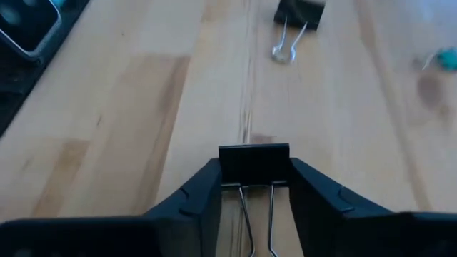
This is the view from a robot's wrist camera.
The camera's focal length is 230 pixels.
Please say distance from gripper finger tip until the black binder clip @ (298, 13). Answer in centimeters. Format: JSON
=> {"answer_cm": 12.1}
